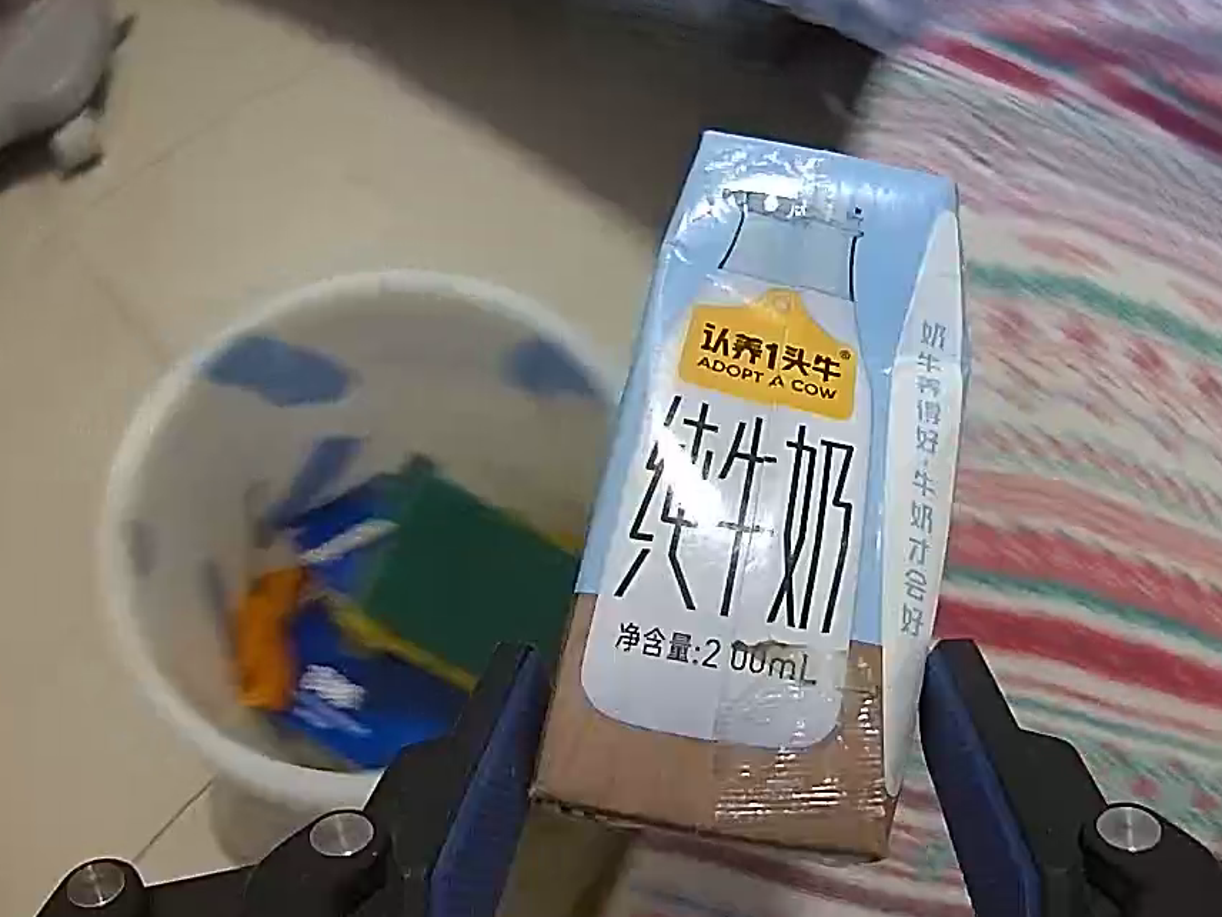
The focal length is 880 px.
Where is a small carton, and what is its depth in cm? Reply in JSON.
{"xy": [738, 676], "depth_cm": 10.3}
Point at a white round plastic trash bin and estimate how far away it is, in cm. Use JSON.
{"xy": [357, 373], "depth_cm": 32.0}
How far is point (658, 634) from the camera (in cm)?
10.4
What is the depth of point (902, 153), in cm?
37.3
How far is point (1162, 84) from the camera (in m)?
0.397
